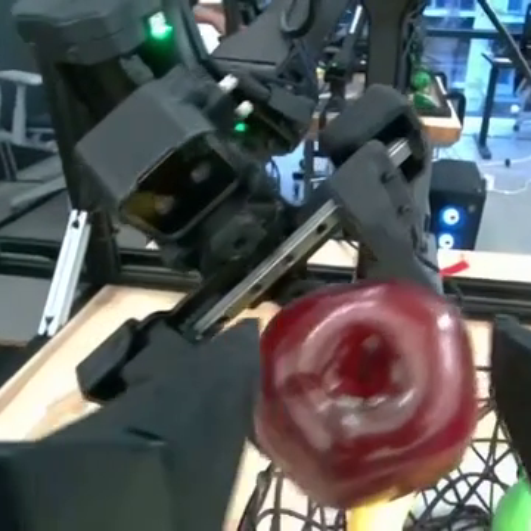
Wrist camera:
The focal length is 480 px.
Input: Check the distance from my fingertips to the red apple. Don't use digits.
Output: Thirty-two millimetres.
